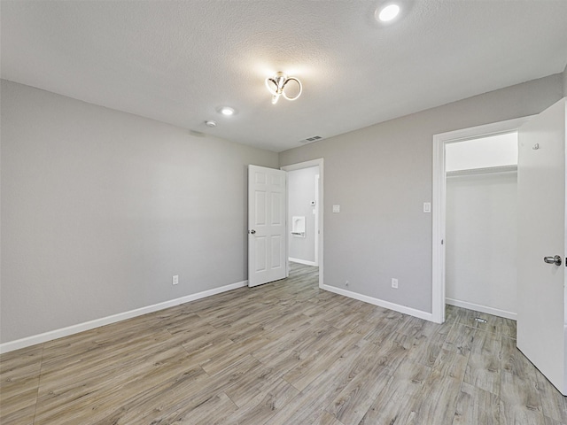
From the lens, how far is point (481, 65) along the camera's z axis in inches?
76.6

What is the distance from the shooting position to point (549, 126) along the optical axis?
5.88 ft

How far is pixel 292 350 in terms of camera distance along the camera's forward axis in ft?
7.13

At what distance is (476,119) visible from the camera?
247 centimetres

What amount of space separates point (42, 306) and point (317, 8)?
3555 millimetres

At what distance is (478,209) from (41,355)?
16.5ft

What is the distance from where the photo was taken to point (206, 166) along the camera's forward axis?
3.62 metres

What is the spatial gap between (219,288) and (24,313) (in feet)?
6.98

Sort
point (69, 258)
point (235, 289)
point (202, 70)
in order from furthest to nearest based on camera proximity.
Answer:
point (235, 289)
point (69, 258)
point (202, 70)

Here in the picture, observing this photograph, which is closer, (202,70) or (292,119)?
(202,70)

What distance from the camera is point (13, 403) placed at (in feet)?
5.14

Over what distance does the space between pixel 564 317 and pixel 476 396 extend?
85 centimetres

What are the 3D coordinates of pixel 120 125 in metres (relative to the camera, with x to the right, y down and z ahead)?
(-2.00, -1.07, 2.79)

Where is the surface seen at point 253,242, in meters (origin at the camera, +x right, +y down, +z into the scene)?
(-0.53, 0.53, 4.07)

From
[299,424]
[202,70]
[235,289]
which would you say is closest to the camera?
[299,424]

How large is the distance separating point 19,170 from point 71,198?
1.46ft

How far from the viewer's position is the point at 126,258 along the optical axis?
9.25ft

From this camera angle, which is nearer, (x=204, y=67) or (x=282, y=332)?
(x=204, y=67)

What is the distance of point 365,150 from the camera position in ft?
11.1

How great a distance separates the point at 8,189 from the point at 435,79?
415cm

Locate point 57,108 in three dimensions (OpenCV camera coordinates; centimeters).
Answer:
(-237, -109, 240)

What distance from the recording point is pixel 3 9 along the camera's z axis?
1.41m

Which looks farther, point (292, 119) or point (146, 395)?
point (292, 119)
